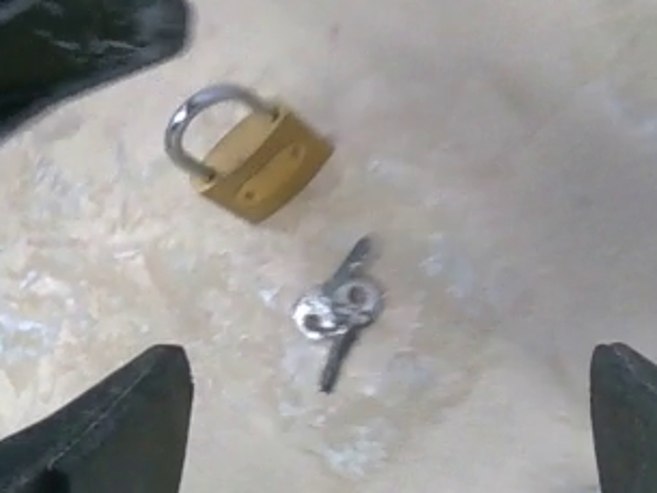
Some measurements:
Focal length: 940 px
Input: Between the surface at 645,196 and the surface at 98,487, which is at greater depth?
Output: The surface at 645,196.
Input: does the flat key @ 341,311 exceed 22 cm in distance from the camera
Output: Yes.
Input: How far is the surface at 627,201 from where the picture was taken?
Output: 25.4 cm.
Input: From where this photo was taken, how far away is the surface at 294,93?
Output: 31.6 cm.
